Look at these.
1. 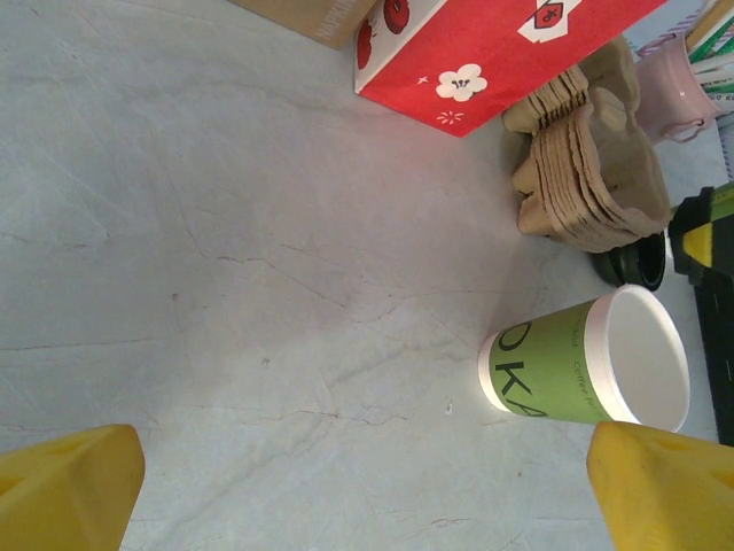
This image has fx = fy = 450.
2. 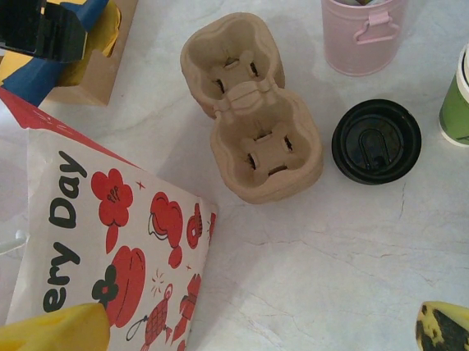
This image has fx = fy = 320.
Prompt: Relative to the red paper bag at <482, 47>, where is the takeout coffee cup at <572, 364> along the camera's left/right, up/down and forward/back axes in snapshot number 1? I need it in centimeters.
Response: right by 4.4, down by 20.1 and back by 3.2

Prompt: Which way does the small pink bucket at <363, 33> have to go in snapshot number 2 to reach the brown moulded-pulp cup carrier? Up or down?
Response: down

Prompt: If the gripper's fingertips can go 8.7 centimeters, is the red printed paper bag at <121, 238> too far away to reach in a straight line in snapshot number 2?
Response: Yes.

